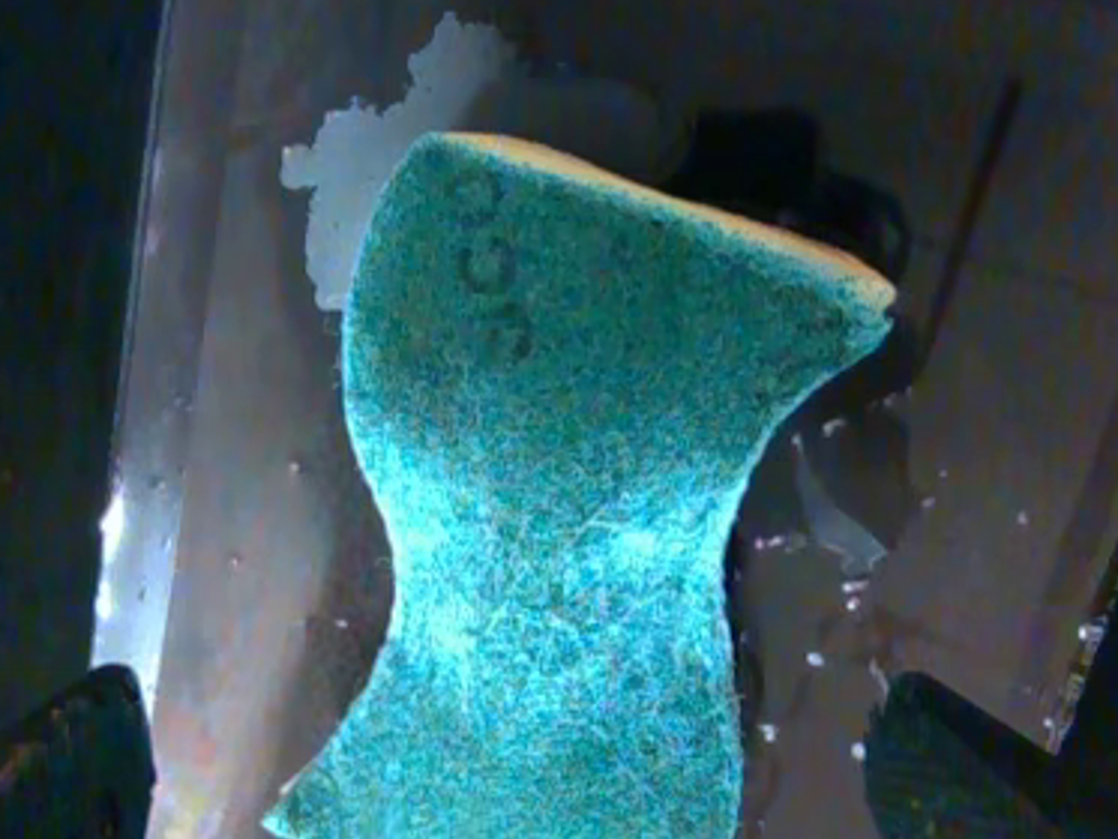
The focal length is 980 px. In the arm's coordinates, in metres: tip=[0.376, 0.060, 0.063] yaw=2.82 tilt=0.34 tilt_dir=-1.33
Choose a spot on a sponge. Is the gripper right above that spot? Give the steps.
Sponge: at (564, 528)
Spot straight below the gripper: (556, 576)
Error right in the image: about 0.002 m
Error up in the image: about 0.008 m
Image right, in the arm's axes = (cos(yaw), sin(yaw)) = (cos(2.82), sin(2.82)) = (-0.949, 0.316)
Image up, in the arm's axes = (-sin(yaw), cos(yaw)) = (-0.316, -0.949)
Move = error right * image right + error up * image up = 0.002 * (-0.949, 0.316) + 0.008 * (-0.316, -0.949) = (-0.004, -0.007) m
Target = tip + move = (0.376, 0.060) + (-0.004, -0.007) = (0.372, 0.053) m
Length of the move = sqrt((-0.004)^2 + (-0.007)^2) = 0.008 m
Lined up (within 0.02 m)? 0.008 < 0.02, so yes
